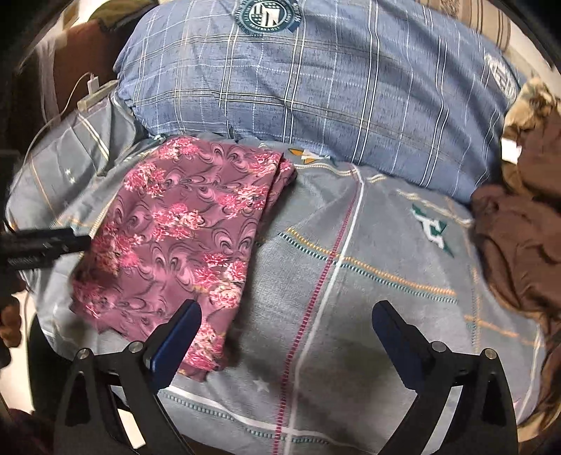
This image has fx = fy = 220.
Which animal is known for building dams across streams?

The beaver

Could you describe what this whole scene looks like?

A black two-fingered gripper reaches over a piece of furniture covered in grey and blue denim-like fabric with colourful stitching and patches. A crumpled cloth with a floral pattern lies on the left side, and brown fabric is bunched up along the right edge. At the far left, part of a hand and some black equipment can be seen.

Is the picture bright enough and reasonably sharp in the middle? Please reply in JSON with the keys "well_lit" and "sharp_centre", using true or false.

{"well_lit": true, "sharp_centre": true}

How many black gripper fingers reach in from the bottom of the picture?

Two

Going by depth from the camera, is the spot at <166, 76> the nearer one relative to the pink garment at <182, 238>? Yes or no?

no

Let me know the depth of the spot at <317, 218>. Use cm.

27 centimetres

